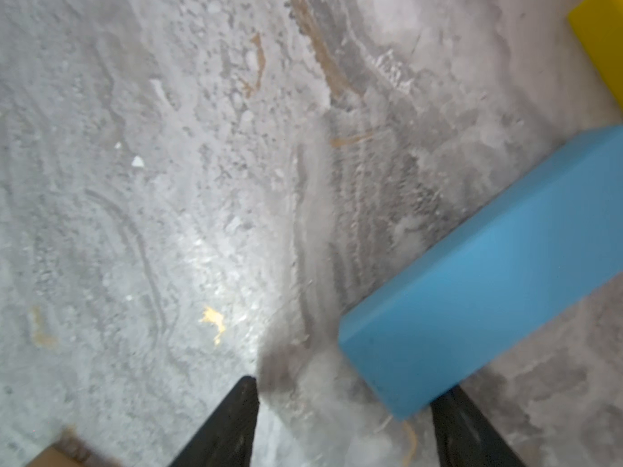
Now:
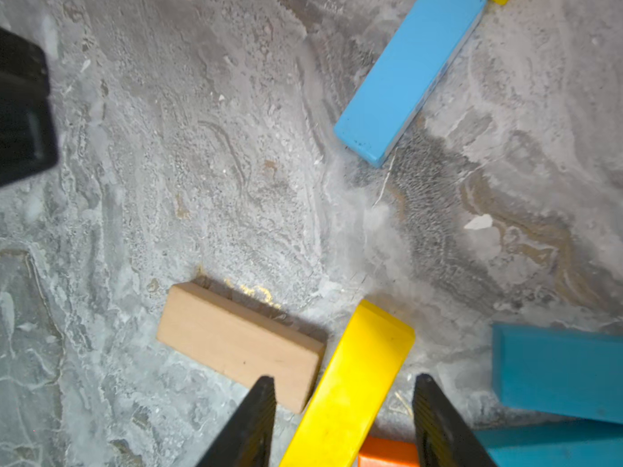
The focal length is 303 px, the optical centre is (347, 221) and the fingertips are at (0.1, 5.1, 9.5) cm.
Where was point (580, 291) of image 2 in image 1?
out of view
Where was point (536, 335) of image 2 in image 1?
out of view
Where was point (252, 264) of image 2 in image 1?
[161, 452]
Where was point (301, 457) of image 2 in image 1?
out of view
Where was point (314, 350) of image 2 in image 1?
out of view
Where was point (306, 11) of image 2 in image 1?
[339, 55]
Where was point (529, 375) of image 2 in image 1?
out of view
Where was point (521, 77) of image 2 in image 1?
out of view
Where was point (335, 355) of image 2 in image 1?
out of view
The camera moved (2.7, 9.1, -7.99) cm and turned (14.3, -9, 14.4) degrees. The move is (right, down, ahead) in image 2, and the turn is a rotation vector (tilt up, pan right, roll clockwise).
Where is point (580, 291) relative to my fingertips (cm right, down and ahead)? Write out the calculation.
Match in image 1: out of view, so can't triangulate
Depth ≈ 13.7 cm
Right of the camera ≈ 10.6 cm
Down from the camera ≈ 3.0 cm
Offset = (right, down, depth) - fingertips = (10.6, 3.0, 13.7) - (0.1, 5.1, 9.5) = (10.5, -2.1, 4.2) cm
Between the fingers? no
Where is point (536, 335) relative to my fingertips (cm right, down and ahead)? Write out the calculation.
Match in image 1: out of view, so can't triangulate
Depth ≈ 12.8 cm
Right of the camera ≈ 8.0 cm
Down from the camera ≈ 4.5 cm
Offset = (right, down, depth) - fingertips = (8.0, 4.5, 12.8) - (0.1, 5.1, 9.5) = (7.9, -0.6, 3.3) cm
Between the fingers? no
